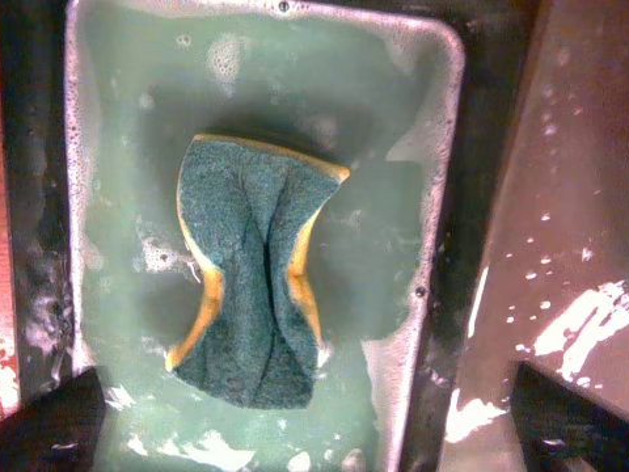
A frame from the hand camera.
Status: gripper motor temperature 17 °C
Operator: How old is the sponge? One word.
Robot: Unknown
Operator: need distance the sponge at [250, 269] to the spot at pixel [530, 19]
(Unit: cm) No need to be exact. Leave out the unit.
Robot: 17
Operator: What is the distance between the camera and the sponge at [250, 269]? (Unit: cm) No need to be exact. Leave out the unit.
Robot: 18
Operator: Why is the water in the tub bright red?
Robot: The water isn't red; it's a cloudy pale green.
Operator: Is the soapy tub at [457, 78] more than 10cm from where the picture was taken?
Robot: Yes
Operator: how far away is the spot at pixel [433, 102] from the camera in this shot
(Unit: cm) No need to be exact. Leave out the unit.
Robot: 20
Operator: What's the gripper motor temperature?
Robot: 17 °C
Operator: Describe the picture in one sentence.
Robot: A green and yellow sponge, pinched in at the middle, sits in a dark-rimmed tub of cloudy, soapy water beside a wet, shiny brown surface.
